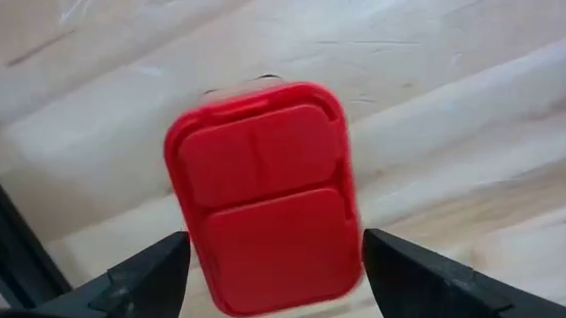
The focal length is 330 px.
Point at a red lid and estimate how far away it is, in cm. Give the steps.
Location: (255, 147)
Opposite edges: (187, 221), (352, 180)
Size in the image = sqrt((352 - 187)**2 + (221 - 180)**2) = 170 px
True size ~ 4.9 cm
Depth = focal length * true size / size in the image = 330 * 4.9 / 170 = 9.5 cm
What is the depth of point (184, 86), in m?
0.161
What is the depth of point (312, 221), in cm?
9.6
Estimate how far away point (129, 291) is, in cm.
6.5
